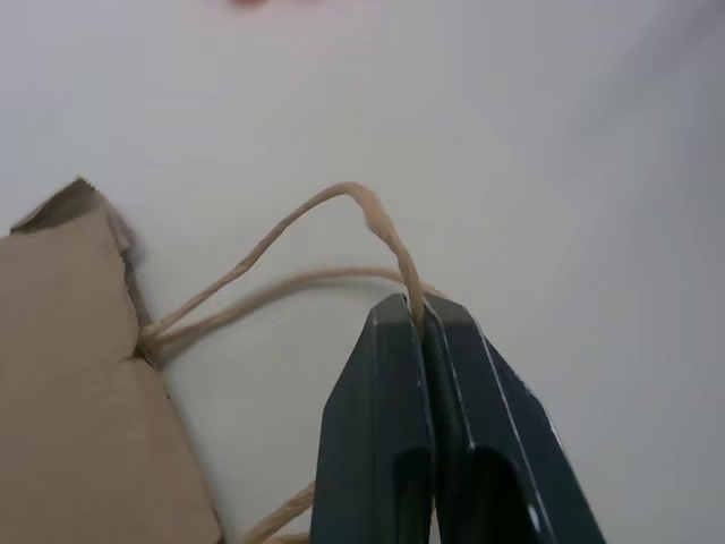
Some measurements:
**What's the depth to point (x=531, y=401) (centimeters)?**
Looks like 6.3 centimeters.

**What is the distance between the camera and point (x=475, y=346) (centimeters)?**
7.0 centimeters, roughly.

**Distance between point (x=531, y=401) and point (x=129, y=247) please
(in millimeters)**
About 127 millimeters apart.

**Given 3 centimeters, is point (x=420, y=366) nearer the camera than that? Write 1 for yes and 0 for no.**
0

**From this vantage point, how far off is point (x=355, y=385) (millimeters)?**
It's roughly 68 millimeters from the lens.

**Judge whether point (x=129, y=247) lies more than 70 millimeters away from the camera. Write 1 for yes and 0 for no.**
1

